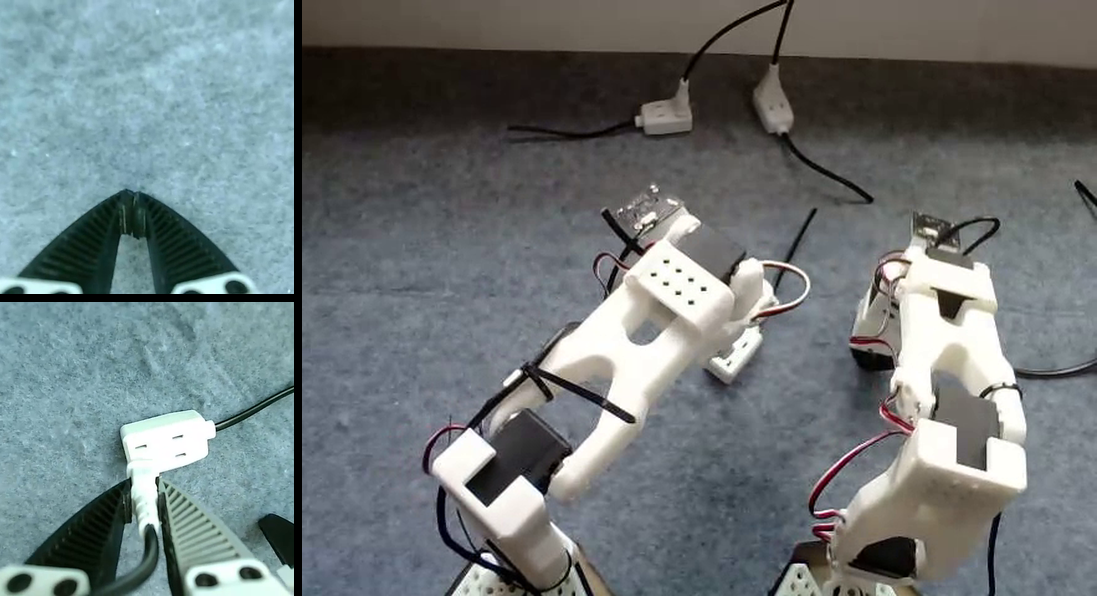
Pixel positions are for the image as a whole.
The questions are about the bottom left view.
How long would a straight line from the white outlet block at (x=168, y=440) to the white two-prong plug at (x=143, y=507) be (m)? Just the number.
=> 0.06
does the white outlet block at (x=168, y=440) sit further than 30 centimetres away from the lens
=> No.
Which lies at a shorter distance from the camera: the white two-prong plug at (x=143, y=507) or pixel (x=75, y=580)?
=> pixel (x=75, y=580)
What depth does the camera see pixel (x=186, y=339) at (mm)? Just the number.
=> 163
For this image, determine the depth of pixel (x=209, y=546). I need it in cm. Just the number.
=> 9
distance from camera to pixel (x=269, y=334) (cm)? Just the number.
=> 17
